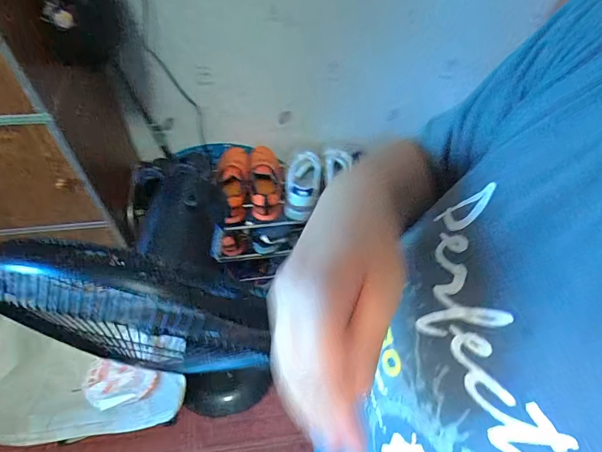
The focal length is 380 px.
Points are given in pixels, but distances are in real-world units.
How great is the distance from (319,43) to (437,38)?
14.44 inches

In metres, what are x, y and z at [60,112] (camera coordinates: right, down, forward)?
(-0.573, -0.270, 0.906)

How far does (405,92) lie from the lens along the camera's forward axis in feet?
3.78

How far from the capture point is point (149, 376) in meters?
0.97

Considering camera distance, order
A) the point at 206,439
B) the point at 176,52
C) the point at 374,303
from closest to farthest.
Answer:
the point at 374,303
the point at 176,52
the point at 206,439

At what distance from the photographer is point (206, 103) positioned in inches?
38.92

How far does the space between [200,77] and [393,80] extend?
55.5 cm

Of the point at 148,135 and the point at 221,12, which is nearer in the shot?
the point at 221,12

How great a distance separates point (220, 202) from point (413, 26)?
697mm

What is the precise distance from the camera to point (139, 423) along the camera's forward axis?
93.5 centimetres

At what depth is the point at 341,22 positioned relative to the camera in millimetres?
911

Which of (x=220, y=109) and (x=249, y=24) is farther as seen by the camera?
(x=220, y=109)

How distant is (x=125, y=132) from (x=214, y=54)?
0.34 meters

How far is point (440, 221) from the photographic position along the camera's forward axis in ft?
0.84

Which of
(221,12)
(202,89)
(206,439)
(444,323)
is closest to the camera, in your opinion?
(444,323)

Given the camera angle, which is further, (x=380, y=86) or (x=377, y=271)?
(x=380, y=86)

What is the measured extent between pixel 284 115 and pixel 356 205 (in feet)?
2.84

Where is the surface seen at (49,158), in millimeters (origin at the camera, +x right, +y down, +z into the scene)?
(-452, -120, 683)

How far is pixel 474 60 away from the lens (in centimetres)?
108.8

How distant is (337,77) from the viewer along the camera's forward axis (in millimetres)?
1029

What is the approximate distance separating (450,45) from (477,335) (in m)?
1.09

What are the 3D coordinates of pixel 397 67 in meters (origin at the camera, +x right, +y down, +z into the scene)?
(0.277, -0.456, 1.095)

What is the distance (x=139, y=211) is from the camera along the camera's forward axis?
2.925 ft
